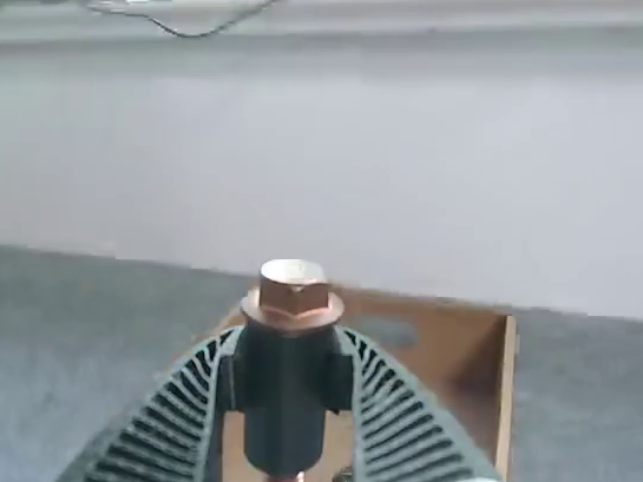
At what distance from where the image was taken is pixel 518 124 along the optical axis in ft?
1.348

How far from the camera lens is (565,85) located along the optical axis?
38.8 centimetres

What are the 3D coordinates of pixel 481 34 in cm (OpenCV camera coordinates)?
(12.0, -15.5, 39.4)

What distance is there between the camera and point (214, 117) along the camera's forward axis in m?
0.508

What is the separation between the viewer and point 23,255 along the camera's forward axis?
0.674 m

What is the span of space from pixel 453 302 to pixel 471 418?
0.157m

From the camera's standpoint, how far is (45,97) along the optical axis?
57.1 centimetres

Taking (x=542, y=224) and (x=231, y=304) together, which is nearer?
(x=542, y=224)

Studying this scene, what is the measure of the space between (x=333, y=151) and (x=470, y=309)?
0.199 meters

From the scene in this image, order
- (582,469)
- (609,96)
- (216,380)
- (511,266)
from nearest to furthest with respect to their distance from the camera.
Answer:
(216,380), (582,469), (609,96), (511,266)

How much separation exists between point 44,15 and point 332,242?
0.350m

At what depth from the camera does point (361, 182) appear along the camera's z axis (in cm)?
47.9

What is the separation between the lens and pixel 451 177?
0.447 meters

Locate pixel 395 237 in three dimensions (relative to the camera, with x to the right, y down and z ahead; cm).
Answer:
(6.9, -0.3, 48.9)

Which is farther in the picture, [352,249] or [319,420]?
[352,249]

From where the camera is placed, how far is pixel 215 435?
0.097m

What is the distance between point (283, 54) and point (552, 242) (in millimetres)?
278

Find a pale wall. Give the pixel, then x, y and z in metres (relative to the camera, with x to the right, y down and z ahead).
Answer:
[437, 158], at (0.098, -0.070, 0.445)
